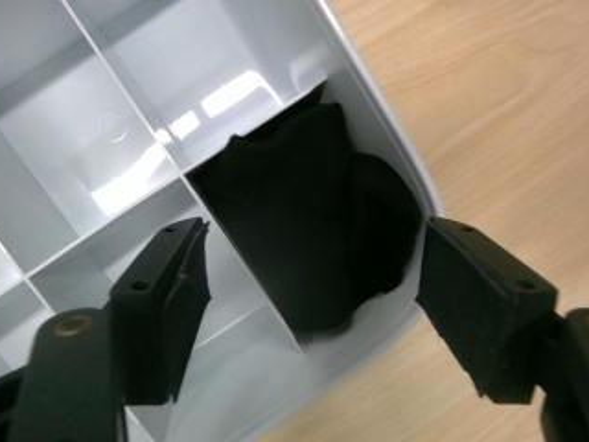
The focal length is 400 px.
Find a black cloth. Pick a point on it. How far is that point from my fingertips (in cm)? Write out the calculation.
Where the fingertips would meet: at (312, 244), depth ≈ 11.2 cm
Black cloth: at (315, 207), depth ≈ 13.7 cm
Forward = object depth - fingertip depth = 13.7 - 11.2 = 2.5 cm
Right of the fingertips ≈ 0.4 cm
Down from the fingertips ≈ -1.1 cm
Straight-line distance = √(forward² + right² + down²) = √(2.5² + 0.4² + (-1.1)²) = 2.8 cm
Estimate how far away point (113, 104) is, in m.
0.180
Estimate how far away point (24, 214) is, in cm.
15.2
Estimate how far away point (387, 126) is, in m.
0.120
